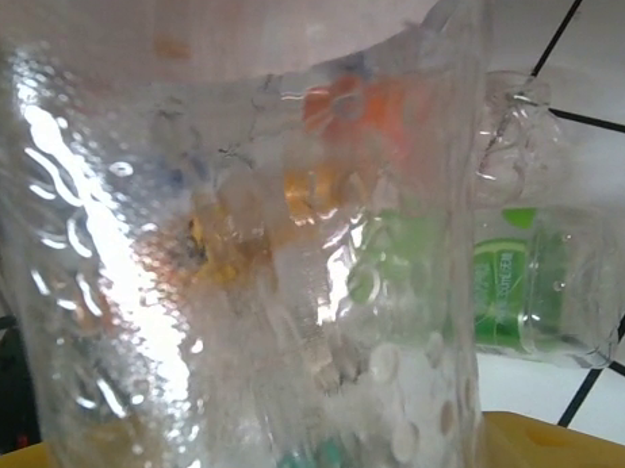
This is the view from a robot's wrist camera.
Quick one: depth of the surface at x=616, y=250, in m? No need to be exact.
0.21
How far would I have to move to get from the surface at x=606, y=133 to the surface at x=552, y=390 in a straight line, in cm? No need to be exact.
12
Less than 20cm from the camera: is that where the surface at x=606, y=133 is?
Nope
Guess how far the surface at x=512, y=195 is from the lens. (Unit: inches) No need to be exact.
11
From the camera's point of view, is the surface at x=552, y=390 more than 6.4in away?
Yep
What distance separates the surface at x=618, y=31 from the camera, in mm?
271
